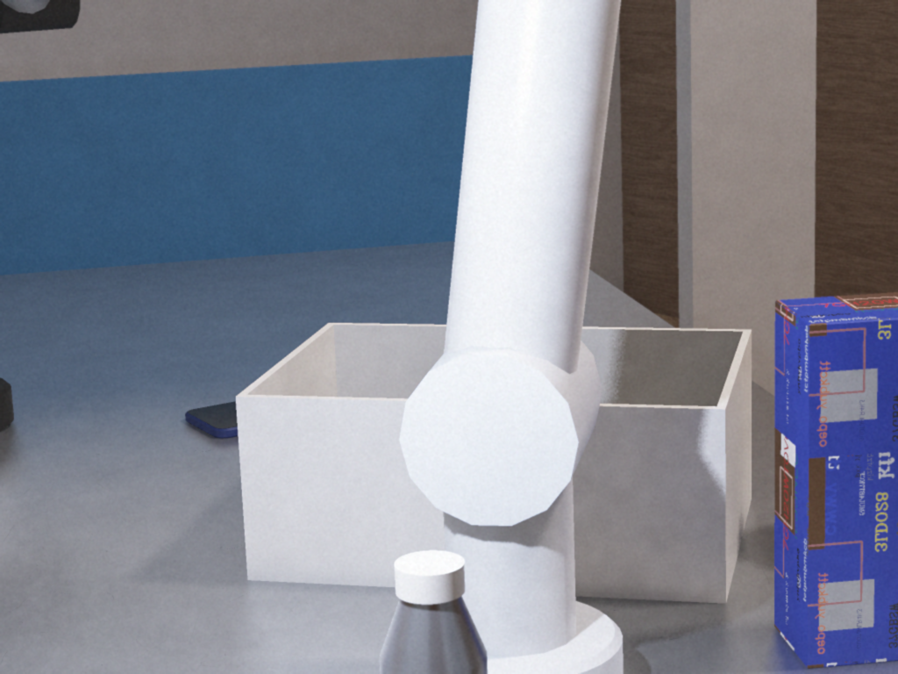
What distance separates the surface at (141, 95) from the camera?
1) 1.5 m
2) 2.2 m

2

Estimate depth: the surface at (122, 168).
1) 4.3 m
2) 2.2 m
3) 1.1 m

2

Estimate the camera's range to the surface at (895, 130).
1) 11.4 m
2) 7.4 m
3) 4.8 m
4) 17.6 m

3

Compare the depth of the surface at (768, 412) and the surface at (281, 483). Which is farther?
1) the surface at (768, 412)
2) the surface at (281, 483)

1

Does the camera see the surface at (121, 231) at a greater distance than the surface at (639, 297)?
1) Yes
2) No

2

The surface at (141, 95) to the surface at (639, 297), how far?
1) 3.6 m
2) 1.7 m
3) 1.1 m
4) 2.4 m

1

